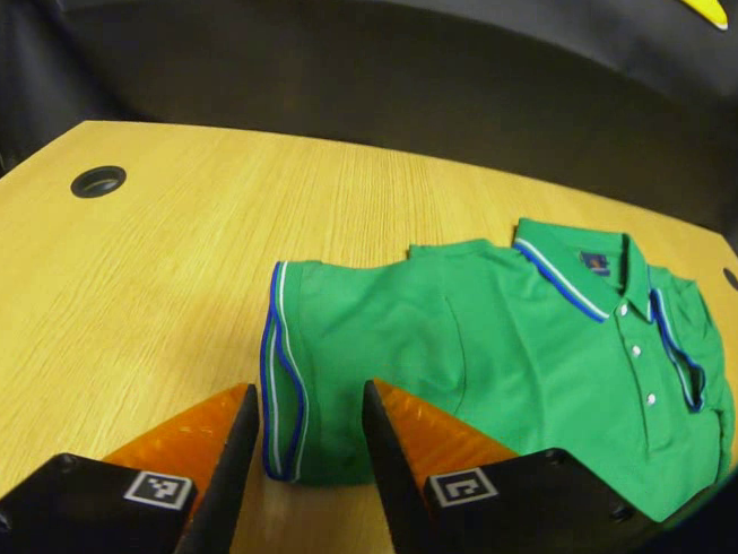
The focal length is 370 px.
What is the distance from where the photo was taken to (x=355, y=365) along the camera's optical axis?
17.0 centimetres

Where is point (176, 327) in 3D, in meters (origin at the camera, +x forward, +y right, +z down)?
(0.159, -0.094, 0.031)

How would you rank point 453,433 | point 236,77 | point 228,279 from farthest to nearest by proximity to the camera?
1. point 236,77
2. point 228,279
3. point 453,433

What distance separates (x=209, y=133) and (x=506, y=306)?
324 mm

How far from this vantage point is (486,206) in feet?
0.98

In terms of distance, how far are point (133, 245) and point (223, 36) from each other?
0.24m

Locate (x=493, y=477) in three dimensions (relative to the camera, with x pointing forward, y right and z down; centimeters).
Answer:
(7.3, 3.2, 5.7)

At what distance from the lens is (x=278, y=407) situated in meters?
0.15

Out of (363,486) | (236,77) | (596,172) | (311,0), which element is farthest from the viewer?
(596,172)

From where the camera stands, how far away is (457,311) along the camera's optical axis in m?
0.20

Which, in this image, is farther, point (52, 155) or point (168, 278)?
point (52, 155)

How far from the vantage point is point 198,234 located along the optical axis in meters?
0.21

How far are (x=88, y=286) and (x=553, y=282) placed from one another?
0.30 metres

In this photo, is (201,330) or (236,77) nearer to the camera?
(201,330)

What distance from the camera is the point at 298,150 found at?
31.4 centimetres

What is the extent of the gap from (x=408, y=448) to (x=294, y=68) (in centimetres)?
34.2

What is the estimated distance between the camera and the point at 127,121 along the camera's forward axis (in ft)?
1.06

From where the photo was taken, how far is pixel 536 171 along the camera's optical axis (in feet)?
1.18

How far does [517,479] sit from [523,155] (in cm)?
36.4

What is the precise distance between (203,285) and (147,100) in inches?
11.84

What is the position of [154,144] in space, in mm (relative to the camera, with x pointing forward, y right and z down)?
(284, -207, -145)

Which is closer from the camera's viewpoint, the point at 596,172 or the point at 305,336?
the point at 305,336

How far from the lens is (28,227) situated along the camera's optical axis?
17.3 centimetres
